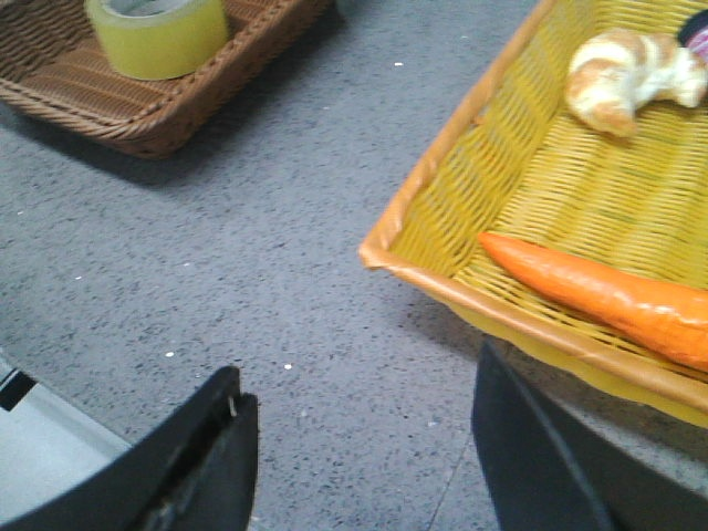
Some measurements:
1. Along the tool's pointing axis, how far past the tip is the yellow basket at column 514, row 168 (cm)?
27.7 centimetres
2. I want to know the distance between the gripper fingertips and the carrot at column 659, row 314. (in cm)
21.7 centimetres
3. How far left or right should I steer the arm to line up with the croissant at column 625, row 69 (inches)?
7.3 inches to the right
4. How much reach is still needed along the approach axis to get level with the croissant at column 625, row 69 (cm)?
30.7 centimetres
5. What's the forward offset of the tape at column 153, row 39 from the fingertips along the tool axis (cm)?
37.7 centimetres
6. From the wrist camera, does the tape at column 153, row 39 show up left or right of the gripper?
left
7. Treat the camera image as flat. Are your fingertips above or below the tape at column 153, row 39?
below
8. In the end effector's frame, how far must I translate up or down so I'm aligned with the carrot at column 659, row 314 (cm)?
5.4 centimetres down
